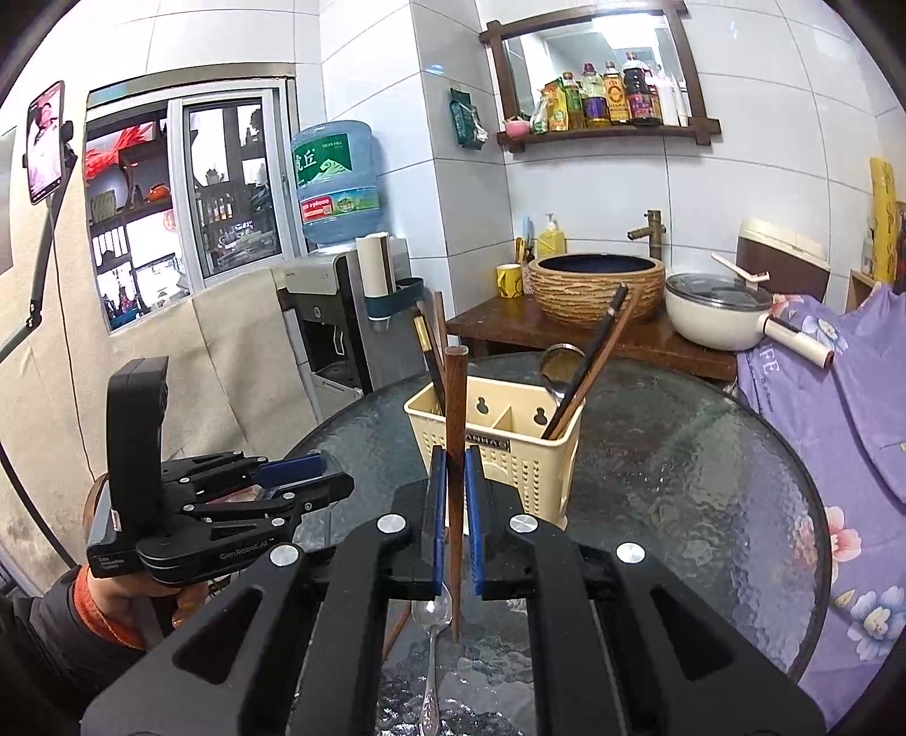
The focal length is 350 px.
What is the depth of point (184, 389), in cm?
85.7
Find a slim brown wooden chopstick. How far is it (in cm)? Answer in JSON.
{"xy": [457, 445], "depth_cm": 12.3}
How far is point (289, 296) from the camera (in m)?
1.10
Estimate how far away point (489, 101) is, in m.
1.00
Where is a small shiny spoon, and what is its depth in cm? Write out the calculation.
Position in the image: (558, 364)
Edge pixels: (539, 362), (573, 379)
Size in the image = sqrt((573 - 539)^2 + (379 - 362)^2) = 38 px
Actual size: about 3.1 cm
Depth = focal length * actual size / size in the image = 350 * 3.1 / 38 = 28.6 cm
